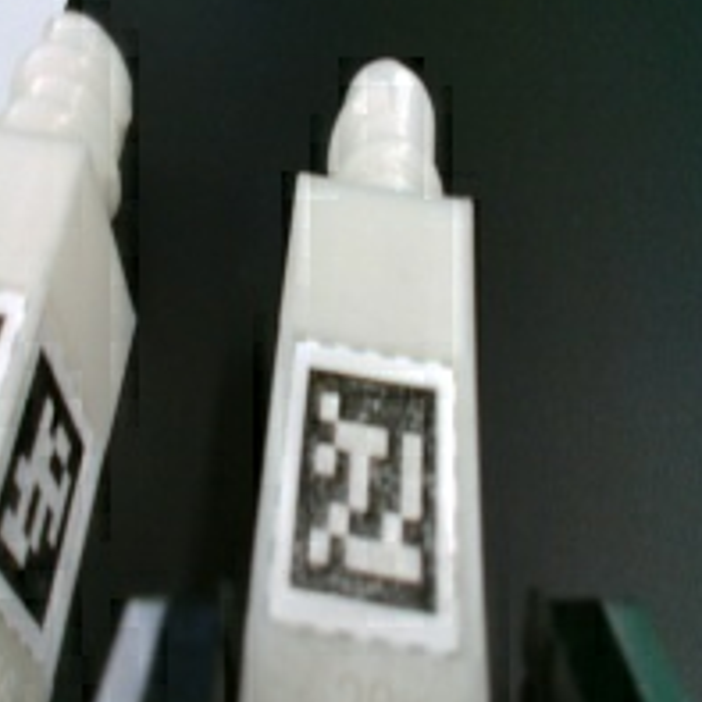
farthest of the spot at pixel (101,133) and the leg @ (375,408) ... the spot at pixel (101,133)
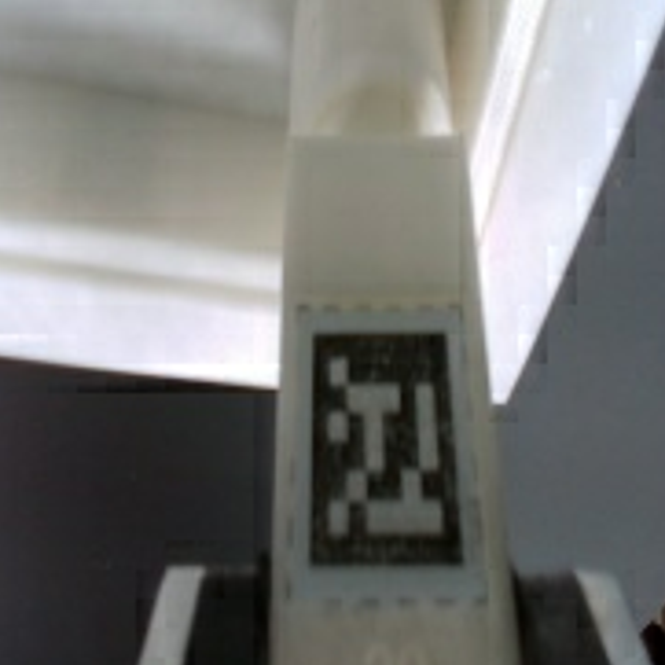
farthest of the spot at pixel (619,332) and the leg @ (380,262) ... the spot at pixel (619,332)
